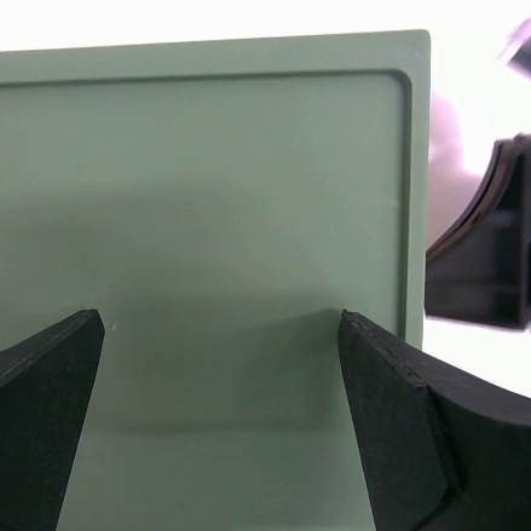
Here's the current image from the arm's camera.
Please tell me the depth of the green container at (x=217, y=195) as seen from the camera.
14.9cm
